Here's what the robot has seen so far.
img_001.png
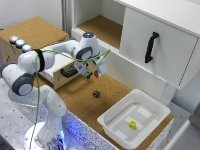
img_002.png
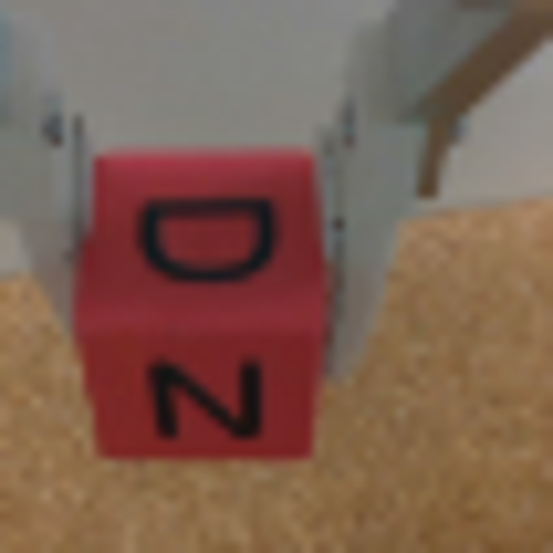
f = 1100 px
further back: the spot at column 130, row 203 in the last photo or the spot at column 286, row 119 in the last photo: the spot at column 286, row 119 in the last photo
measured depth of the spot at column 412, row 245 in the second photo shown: 463 mm
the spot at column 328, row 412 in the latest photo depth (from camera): 390 mm
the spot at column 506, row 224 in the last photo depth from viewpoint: 477 mm
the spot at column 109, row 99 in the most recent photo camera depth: 396 mm
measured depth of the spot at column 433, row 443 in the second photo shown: 382 mm
